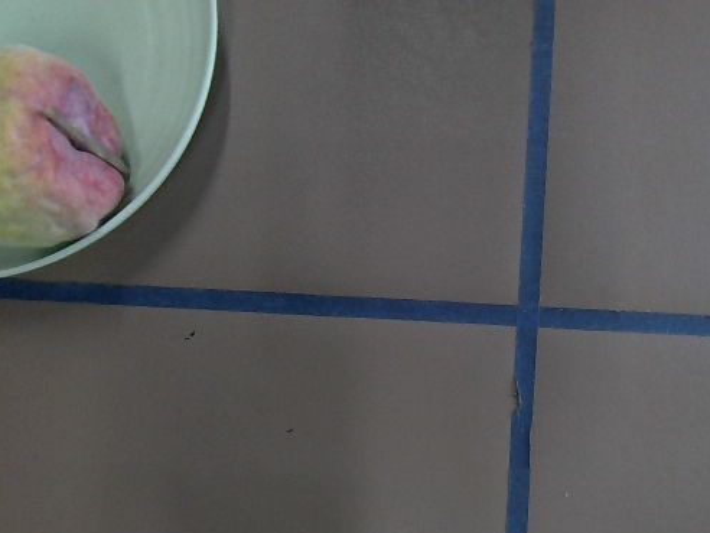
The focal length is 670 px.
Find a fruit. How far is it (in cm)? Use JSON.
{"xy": [39, 165], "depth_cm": 25.0}
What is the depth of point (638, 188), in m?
0.320
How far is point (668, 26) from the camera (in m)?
0.323
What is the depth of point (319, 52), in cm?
32.1
